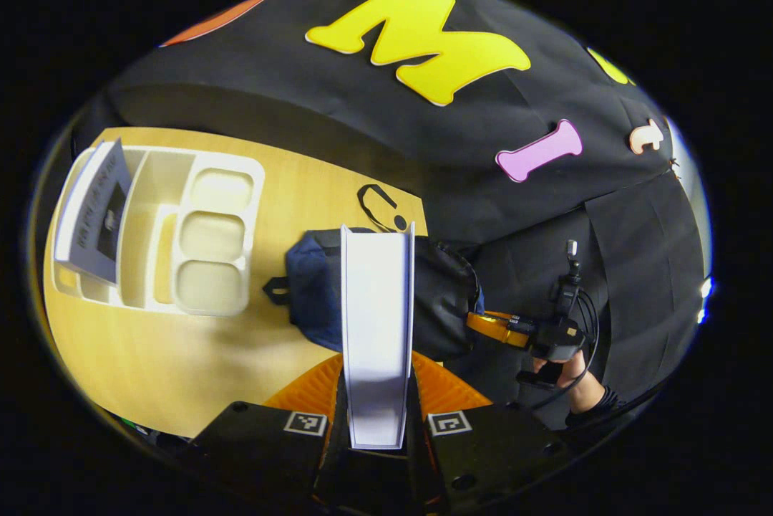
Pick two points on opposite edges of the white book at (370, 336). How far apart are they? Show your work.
True size ≈ 3.6 cm
Edge pixels: (342, 336), (411, 336)
Size in pixels = 411 − 342 = 69 px
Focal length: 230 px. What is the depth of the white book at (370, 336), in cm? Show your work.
Depth = focal length × true size ÷ size in pixels = 230 × 3.6 ÷ 69 = 12.0 cm
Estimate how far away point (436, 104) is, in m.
0.375
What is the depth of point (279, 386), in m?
0.359
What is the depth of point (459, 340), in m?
0.359
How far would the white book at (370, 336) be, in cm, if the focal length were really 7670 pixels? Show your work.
Depth = focal length × true size ÷ size in pixels = 7670 × 3.6 ÷ 69 = 400.2 cm
